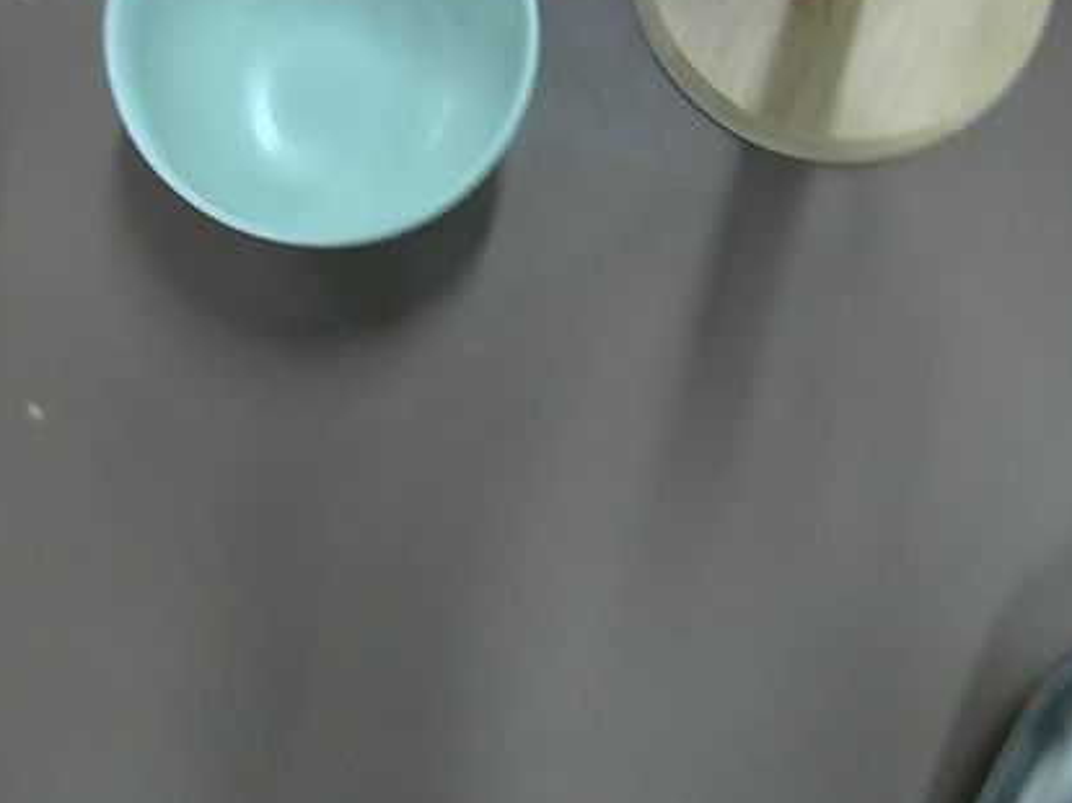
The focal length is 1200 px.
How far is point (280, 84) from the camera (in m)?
0.415
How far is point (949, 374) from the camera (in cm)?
41.2
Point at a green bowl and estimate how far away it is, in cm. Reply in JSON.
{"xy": [324, 34], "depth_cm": 41.7}
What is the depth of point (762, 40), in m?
0.415
